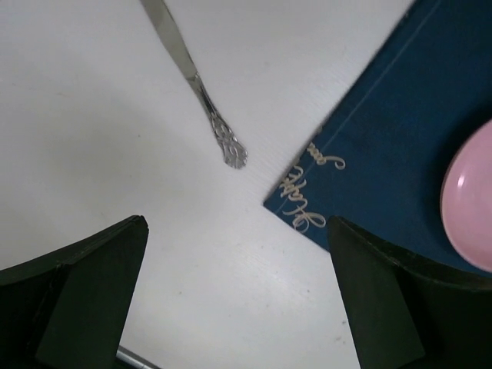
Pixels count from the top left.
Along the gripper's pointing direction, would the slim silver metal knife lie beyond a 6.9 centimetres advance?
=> Yes.
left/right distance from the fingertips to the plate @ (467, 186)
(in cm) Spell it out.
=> Twenty-six centimetres to the right.
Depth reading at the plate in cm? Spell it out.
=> Thirty-four centimetres.
